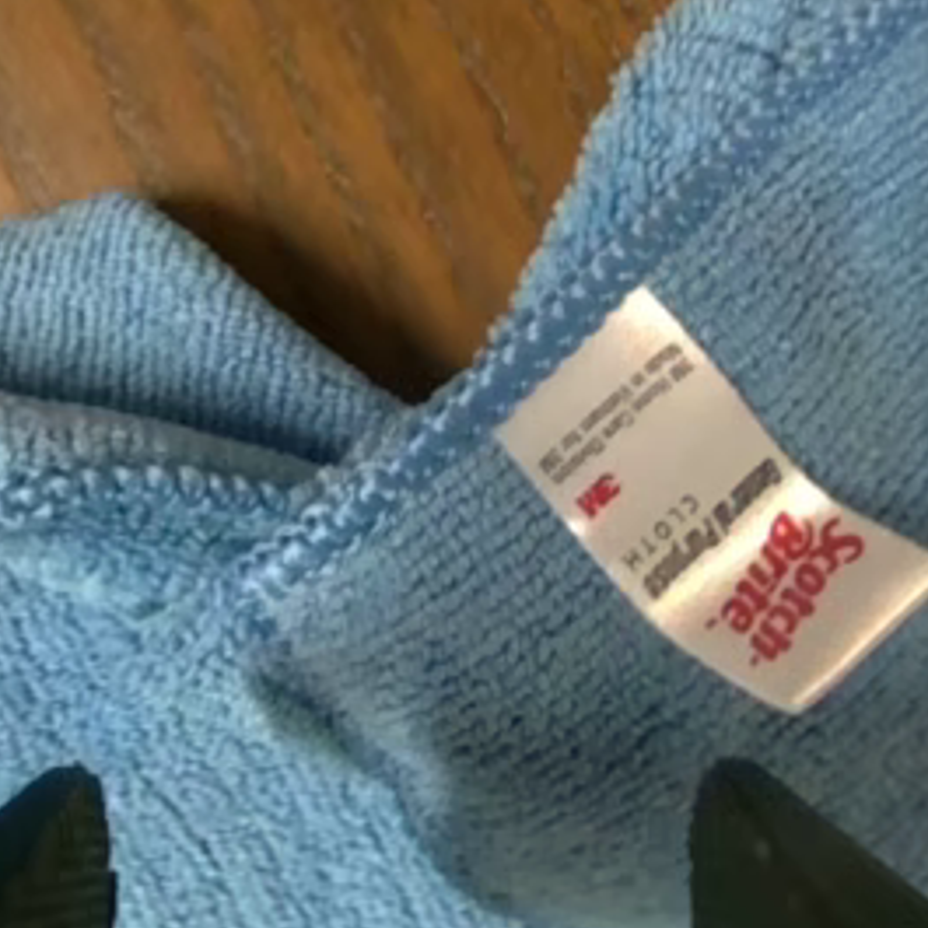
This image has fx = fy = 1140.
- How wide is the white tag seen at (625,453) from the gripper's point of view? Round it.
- Roughly 0.02 m.
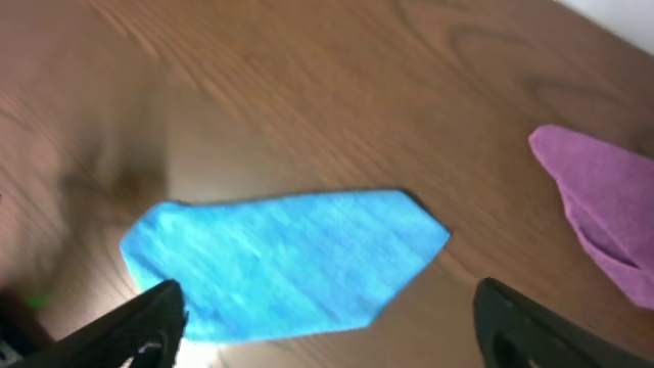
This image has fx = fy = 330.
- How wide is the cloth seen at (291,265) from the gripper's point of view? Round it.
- Roughly 0.17 m.
